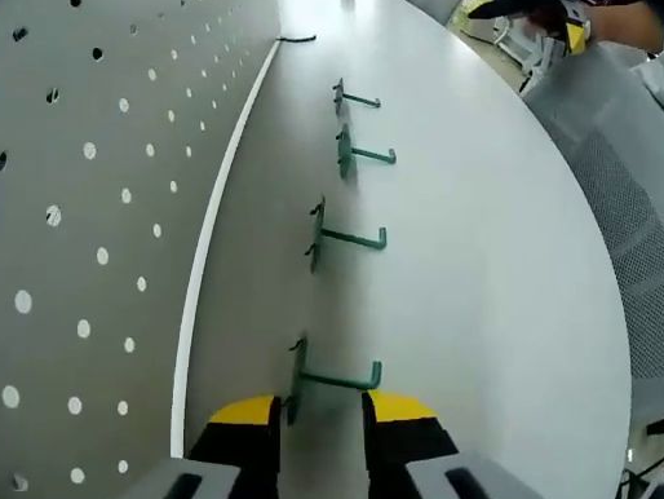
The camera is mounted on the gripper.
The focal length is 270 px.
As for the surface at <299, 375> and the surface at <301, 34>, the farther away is the surface at <301, 34>.
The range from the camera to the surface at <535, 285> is 14.9cm.
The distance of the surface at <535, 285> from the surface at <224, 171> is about 23.4cm.
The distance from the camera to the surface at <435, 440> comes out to 6.6cm.
